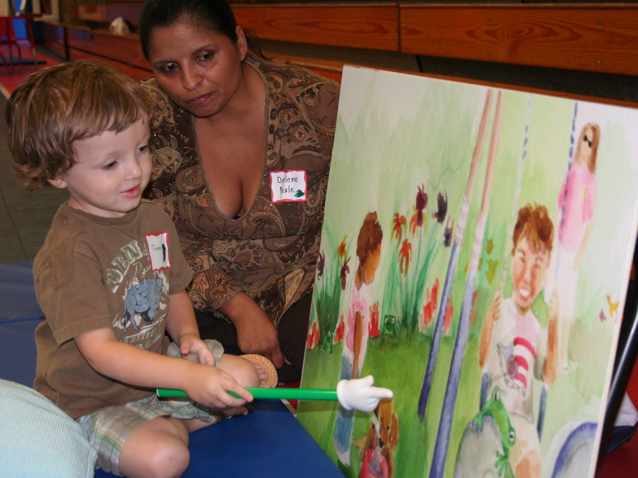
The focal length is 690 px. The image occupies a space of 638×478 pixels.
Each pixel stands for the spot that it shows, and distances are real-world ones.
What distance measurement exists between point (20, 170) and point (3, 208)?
3.04 m

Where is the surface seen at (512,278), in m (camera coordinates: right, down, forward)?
(0.23, 0.05, 0.82)

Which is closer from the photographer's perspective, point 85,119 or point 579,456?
point 579,456

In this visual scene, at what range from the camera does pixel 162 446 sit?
1.25 m

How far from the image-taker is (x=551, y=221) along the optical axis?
77 cm

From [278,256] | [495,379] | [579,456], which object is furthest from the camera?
[278,256]

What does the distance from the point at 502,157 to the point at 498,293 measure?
0.17m

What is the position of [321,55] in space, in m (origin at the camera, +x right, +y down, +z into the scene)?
(0.02, -1.26, 4.71)

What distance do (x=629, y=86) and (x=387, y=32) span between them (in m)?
1.54

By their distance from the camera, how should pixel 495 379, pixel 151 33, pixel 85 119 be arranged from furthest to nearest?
pixel 151 33 → pixel 85 119 → pixel 495 379

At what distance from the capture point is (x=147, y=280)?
1.33 meters

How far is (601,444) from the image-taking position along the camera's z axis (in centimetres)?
84

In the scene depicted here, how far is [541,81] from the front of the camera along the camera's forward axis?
9.04ft

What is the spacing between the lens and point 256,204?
176cm

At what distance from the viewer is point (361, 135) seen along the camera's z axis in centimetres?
127

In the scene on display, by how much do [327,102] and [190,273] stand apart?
61 cm

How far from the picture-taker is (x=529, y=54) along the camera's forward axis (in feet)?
8.50

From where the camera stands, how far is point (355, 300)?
125 centimetres

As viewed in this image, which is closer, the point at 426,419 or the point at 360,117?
the point at 426,419

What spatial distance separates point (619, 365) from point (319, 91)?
3.71 ft

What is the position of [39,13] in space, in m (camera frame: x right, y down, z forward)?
(-6.28, -5.07, 15.37)

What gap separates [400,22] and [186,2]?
2.16 m
